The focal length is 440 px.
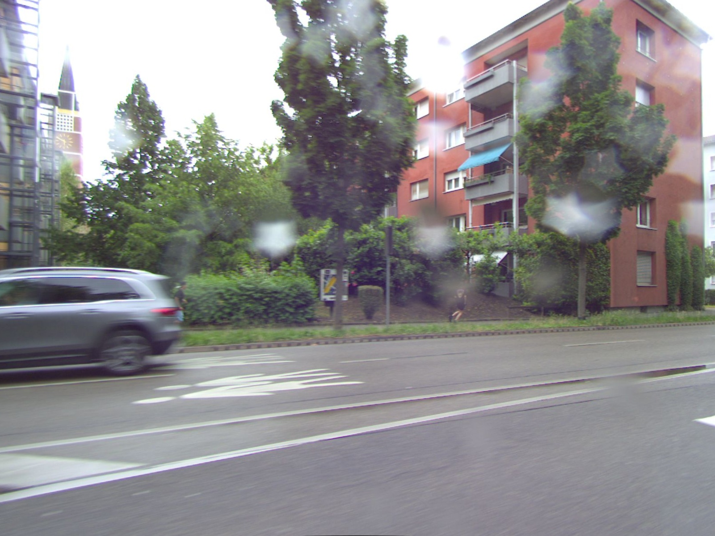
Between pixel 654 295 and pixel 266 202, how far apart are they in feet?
72.5

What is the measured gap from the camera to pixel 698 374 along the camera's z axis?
268 inches

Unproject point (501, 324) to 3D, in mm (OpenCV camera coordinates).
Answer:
(4695, 1756, 14343)

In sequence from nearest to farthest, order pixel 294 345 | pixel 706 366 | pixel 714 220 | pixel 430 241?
pixel 706 366
pixel 294 345
pixel 430 241
pixel 714 220

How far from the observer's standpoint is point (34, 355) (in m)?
6.50

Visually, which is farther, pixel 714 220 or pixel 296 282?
pixel 714 220

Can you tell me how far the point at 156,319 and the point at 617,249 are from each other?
20489 mm

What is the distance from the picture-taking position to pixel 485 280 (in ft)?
64.2

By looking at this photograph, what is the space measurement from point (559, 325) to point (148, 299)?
12923 mm

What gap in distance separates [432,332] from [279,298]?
4984 millimetres

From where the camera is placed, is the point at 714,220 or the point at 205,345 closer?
the point at 205,345

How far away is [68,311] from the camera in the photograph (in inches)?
262

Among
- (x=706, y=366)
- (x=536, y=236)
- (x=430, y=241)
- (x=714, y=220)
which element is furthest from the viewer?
(x=714, y=220)

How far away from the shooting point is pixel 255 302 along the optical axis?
13924 millimetres

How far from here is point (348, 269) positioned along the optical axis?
56.4ft

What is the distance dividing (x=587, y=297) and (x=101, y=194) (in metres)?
30.8

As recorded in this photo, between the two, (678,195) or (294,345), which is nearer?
(294,345)

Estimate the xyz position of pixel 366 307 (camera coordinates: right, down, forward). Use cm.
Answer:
(32, 136, 1574)

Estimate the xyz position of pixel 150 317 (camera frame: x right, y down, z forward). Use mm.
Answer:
(-3361, 780, 7137)

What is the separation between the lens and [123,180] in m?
30.4

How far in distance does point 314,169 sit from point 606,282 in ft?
50.2

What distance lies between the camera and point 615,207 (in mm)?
16728

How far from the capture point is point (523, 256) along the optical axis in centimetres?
1986
